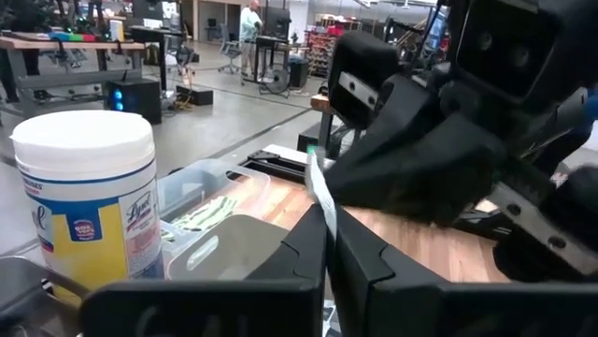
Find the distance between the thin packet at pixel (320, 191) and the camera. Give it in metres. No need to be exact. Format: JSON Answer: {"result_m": 0.1}
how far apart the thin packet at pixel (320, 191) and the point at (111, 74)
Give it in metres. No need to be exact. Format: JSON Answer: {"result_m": 3.6}
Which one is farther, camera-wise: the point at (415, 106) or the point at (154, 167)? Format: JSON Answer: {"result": "point at (154, 167)"}
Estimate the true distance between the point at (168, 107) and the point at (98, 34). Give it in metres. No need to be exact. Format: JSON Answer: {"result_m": 1.1}
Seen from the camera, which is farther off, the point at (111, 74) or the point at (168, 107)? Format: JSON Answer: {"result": "point at (168, 107)"}
